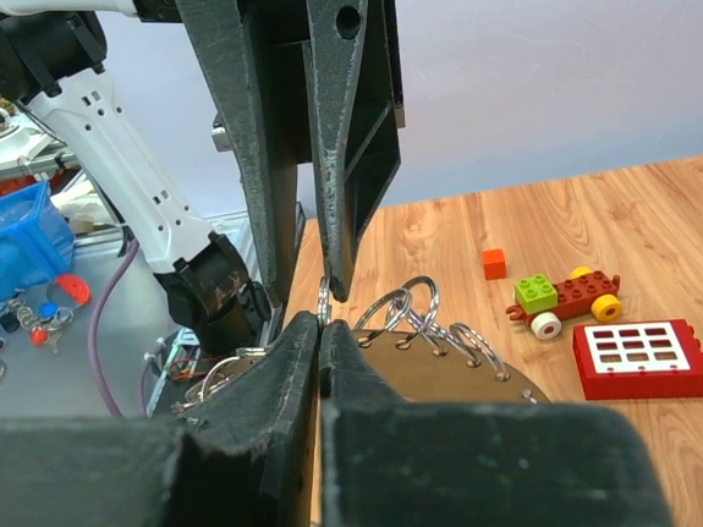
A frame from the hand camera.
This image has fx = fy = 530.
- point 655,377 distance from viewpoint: 44.5 centimeters
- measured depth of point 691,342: 45.8 centimeters
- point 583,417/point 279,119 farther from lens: point 279,119
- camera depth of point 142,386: 60.8 centimeters
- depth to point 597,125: 75.7 centimeters
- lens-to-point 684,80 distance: 71.5 centimeters
